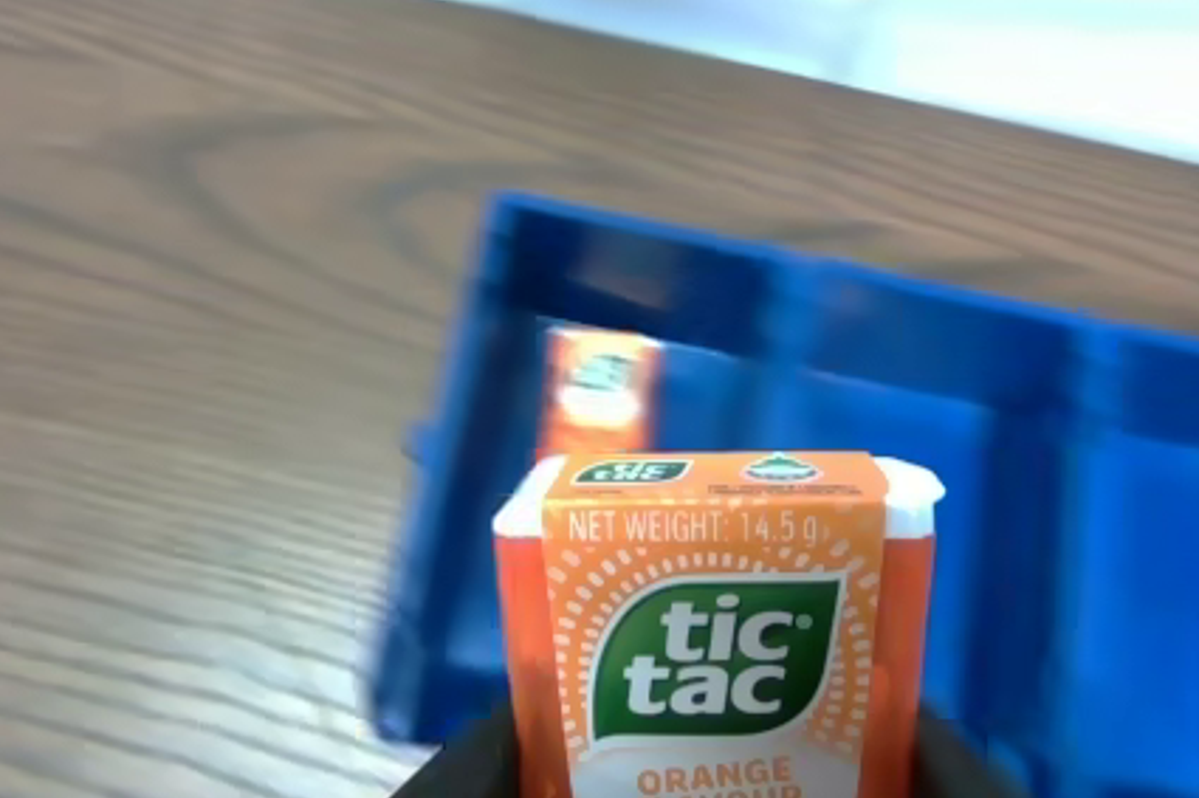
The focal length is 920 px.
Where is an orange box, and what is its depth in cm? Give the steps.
Pixel: (712, 573)
Edges: (512, 688), (918, 688)
Apparent span = 918 - 512 = 406 px
Actual span ≈ 3.4 cm
Distance = focal length * actual span / apparent span = 920 * 3.4 / 406 = 7.7 cm
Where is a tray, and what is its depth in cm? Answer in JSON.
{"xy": [1163, 666], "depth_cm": 33.8}
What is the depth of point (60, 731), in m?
0.301
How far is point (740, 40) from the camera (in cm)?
38.6
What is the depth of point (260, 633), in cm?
31.7
